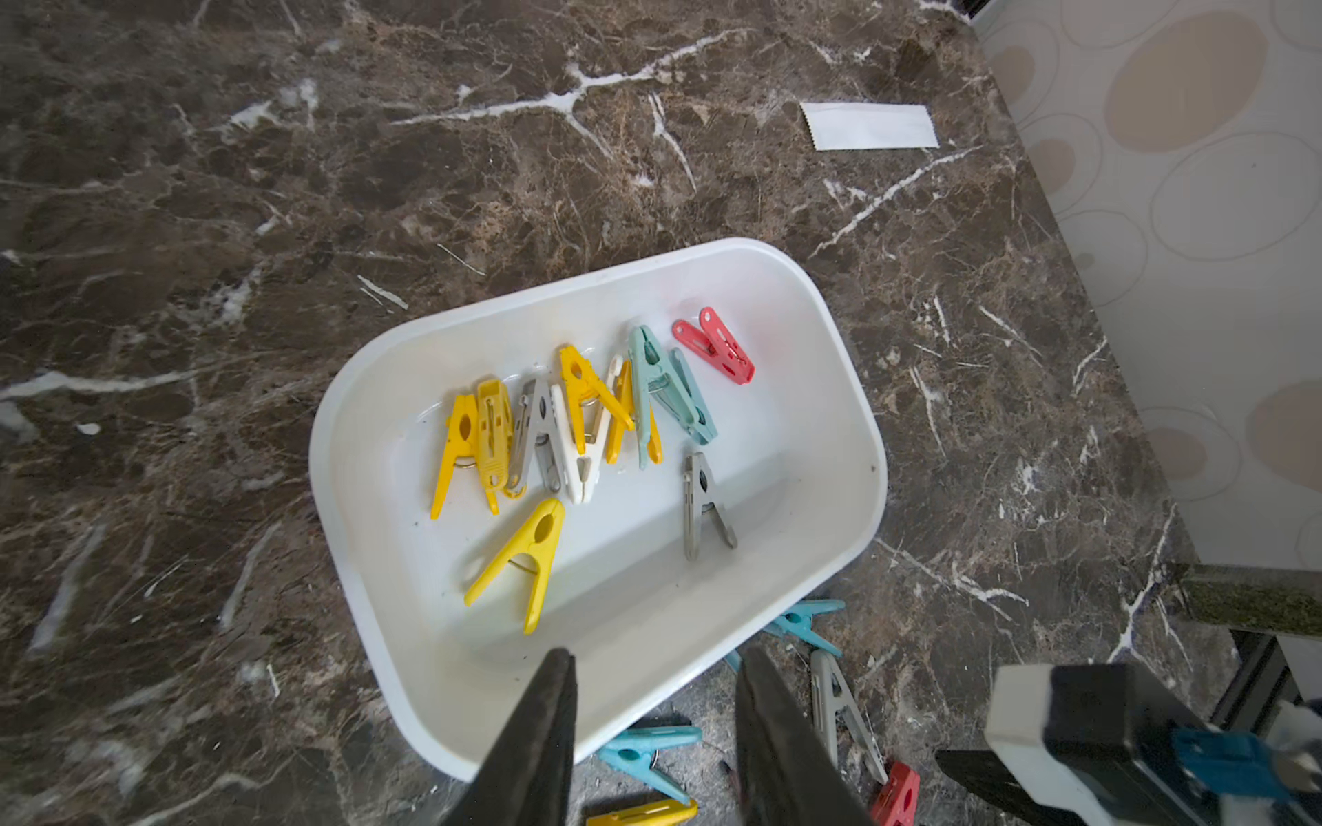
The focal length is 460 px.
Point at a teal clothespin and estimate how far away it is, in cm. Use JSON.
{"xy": [631, 752], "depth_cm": 22.8}
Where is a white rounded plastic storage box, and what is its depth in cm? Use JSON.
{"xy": [644, 612], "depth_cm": 24.2}
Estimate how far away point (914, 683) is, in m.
0.306
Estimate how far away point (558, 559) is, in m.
0.236
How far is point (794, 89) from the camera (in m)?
0.375
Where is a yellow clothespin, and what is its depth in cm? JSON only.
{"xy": [534, 540], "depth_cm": 22.0}
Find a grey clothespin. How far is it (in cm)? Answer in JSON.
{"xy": [699, 486], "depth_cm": 26.0}
